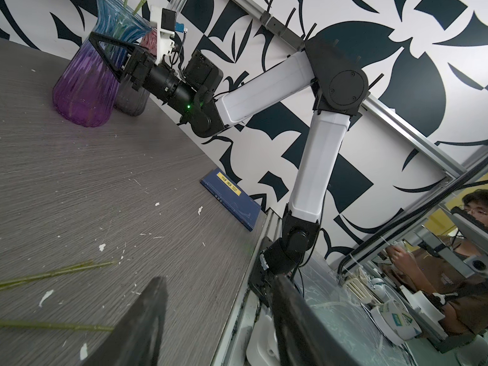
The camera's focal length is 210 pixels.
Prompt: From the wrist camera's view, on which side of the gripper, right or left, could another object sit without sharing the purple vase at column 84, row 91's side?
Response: right

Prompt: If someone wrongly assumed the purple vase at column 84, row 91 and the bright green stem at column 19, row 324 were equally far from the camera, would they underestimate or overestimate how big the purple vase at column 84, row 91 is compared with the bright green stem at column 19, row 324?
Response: underestimate

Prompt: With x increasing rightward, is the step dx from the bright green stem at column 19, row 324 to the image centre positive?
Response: yes

